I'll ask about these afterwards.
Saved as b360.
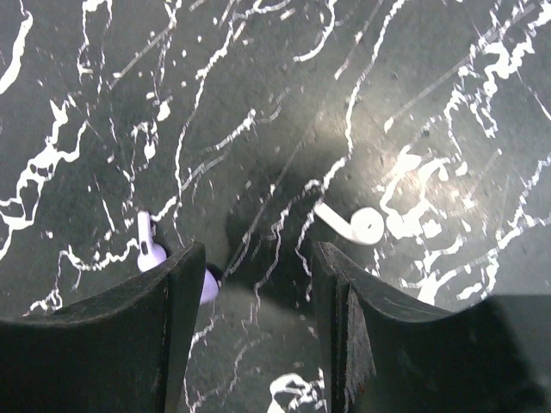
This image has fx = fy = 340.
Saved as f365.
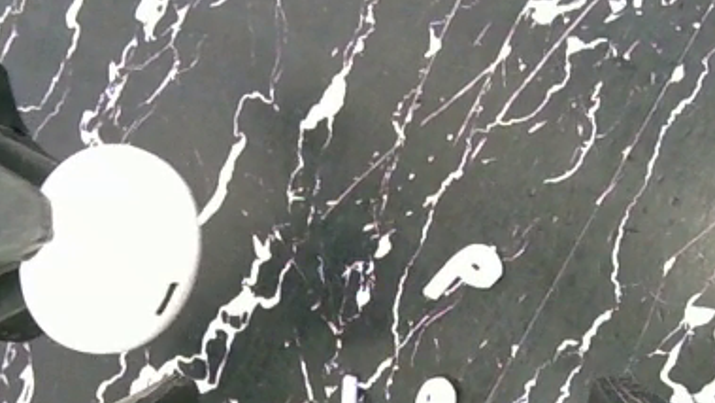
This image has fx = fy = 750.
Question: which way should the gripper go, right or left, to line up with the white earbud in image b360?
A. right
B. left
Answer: A

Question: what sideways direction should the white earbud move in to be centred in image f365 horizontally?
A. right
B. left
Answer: B

